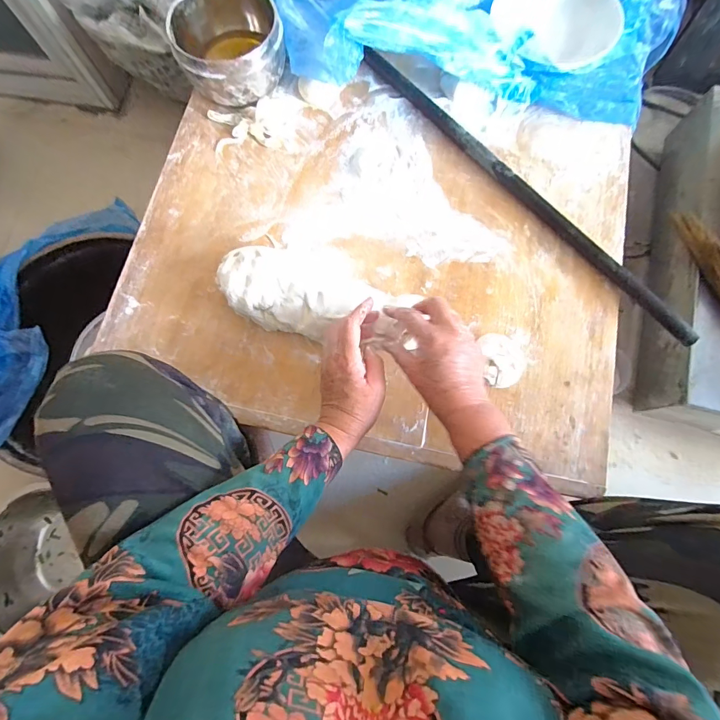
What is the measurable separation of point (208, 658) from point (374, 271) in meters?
0.441

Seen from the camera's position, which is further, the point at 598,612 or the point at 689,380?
the point at 689,380

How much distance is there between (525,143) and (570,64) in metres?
0.162

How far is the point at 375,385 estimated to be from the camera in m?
0.413

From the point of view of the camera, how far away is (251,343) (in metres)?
0.519

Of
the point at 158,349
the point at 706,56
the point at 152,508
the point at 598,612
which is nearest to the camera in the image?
the point at 598,612

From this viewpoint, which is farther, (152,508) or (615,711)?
(152,508)

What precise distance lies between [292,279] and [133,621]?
1.219 ft

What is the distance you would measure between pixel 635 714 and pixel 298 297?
1.497ft

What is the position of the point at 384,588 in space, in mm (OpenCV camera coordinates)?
(21, 195, 331)

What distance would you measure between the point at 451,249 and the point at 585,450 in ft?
1.022

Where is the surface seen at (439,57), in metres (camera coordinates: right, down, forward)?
(0.104, -0.398, 0.511)

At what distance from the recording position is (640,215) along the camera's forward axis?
35.81 inches

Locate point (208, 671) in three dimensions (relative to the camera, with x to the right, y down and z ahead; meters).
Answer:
(-0.087, 0.180, 0.224)

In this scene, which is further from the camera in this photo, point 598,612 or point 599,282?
point 599,282

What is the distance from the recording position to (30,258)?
706mm

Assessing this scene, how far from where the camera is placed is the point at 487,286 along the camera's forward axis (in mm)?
532

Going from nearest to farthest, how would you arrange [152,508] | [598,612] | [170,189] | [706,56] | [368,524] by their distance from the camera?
[598,612]
[152,508]
[170,189]
[368,524]
[706,56]

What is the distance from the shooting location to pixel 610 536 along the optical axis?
1.279 feet

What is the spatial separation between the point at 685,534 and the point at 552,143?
540 millimetres

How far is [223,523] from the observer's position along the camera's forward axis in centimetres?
31.4

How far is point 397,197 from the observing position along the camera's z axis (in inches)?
22.35

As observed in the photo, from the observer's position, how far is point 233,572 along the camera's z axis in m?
0.306
